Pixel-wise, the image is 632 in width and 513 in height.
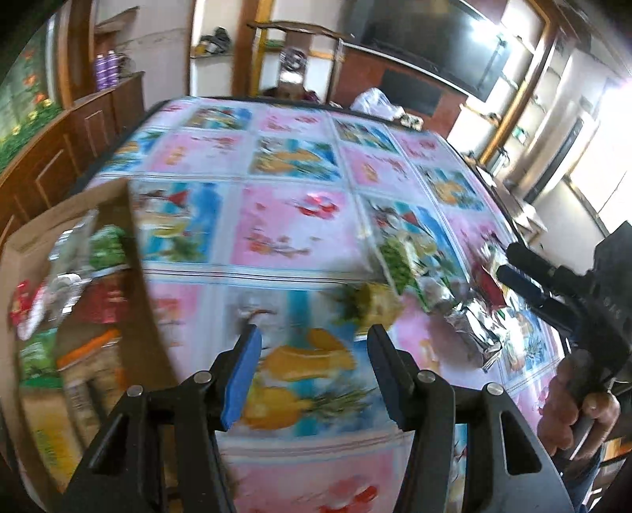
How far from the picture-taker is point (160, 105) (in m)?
0.39

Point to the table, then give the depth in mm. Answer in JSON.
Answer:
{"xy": [296, 221], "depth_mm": 262}

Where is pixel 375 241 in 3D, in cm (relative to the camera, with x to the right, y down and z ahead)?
(6.9, -2.8, 26.9)

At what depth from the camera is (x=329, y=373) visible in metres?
0.18

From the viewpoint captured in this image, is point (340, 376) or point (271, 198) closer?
point (340, 376)

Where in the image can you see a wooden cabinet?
[59, 158]

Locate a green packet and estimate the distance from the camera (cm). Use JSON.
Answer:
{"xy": [395, 264], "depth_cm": 22.4}

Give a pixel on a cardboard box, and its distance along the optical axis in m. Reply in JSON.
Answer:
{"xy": [134, 284], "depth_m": 0.161}

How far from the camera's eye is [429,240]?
0.971ft

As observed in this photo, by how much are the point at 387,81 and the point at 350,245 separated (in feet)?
5.32

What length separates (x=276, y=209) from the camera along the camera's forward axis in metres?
0.27

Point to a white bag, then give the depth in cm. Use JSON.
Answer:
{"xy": [371, 103], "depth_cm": 122.4}

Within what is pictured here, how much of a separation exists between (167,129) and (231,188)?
22.9 cm

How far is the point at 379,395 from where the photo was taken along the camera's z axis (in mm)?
171

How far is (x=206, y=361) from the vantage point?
0.16 metres

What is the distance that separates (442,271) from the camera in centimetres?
26.7

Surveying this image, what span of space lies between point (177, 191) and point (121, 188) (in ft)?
0.25

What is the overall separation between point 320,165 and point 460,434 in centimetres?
38.1

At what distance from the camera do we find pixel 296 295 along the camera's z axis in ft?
0.69

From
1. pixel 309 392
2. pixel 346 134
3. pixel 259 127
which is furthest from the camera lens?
pixel 346 134

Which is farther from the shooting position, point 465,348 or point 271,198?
point 271,198

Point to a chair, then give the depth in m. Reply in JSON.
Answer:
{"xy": [300, 59], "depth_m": 0.763}

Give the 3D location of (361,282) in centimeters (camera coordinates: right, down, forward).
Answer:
(4.5, 1.6, 23.2)
